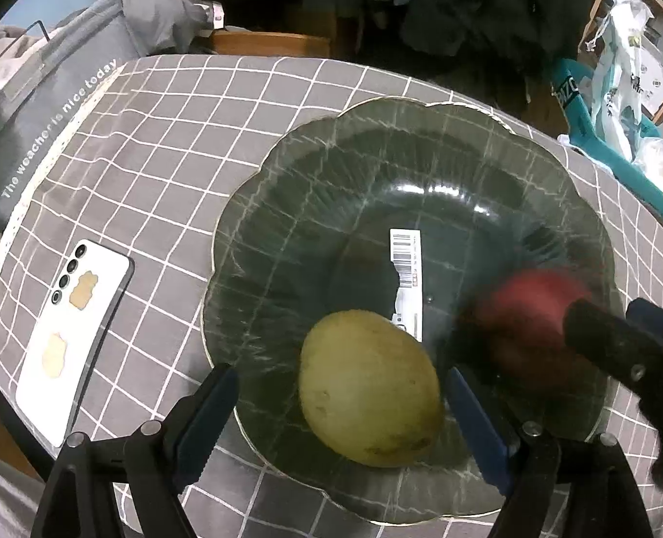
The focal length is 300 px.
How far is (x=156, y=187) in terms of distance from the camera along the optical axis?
21.4 cm

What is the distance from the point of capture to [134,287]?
0.186 metres

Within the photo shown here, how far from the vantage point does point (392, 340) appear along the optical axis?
10.9 centimetres

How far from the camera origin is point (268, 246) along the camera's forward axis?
0.541 ft

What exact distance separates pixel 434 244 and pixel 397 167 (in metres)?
0.061

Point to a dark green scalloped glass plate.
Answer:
[391, 103]

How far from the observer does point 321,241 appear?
18.7 cm

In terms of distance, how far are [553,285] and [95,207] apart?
337mm

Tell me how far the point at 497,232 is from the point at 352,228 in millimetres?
103

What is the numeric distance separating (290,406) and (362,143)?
169mm

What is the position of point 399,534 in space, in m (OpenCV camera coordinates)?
(0.040, 0.159, 0.122)

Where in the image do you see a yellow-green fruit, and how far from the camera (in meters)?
(372, 390), 0.098 meters

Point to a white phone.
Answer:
(70,341)

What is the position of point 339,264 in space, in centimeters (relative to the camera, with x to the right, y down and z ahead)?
(0.5, -0.3, 18.7)

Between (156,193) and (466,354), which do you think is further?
(156,193)

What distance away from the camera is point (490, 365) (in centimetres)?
16.1

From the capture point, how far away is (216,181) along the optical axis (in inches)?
8.51

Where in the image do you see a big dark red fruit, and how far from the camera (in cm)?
(532, 317), 11.4 cm

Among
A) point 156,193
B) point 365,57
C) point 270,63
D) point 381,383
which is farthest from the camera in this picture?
point 365,57

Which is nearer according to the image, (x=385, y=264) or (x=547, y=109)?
(x=385, y=264)

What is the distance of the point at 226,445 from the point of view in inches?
5.67
